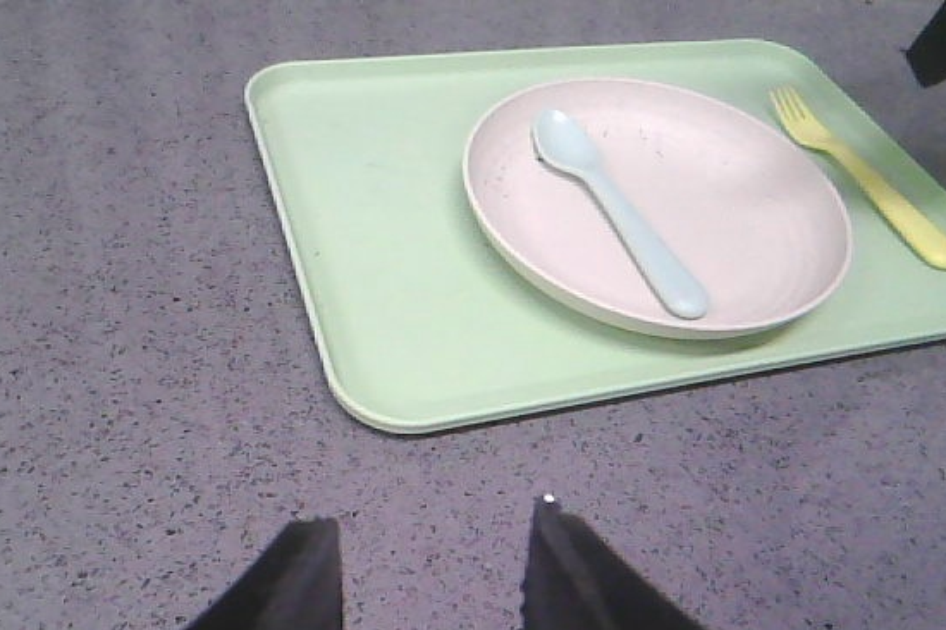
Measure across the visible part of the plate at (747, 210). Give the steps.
Real size ~ 19.4 cm
Edges: (465, 154), (849, 264)
Size in pixels = sqrt((849 - 465)**2 + (264 - 154)**2) = 399 px
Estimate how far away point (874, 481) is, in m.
0.36
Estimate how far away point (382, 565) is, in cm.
31.2
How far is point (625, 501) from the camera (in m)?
0.34
